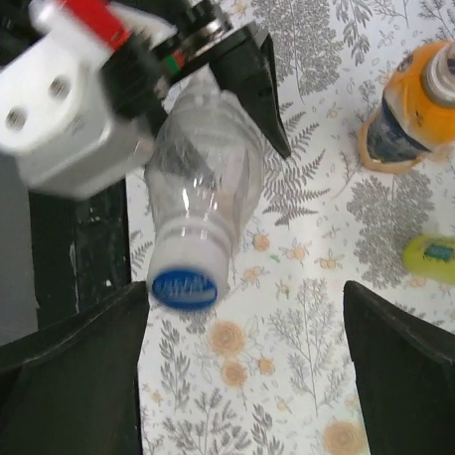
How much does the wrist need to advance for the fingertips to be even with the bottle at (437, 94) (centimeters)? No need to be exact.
13 cm

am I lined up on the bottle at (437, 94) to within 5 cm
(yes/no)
no

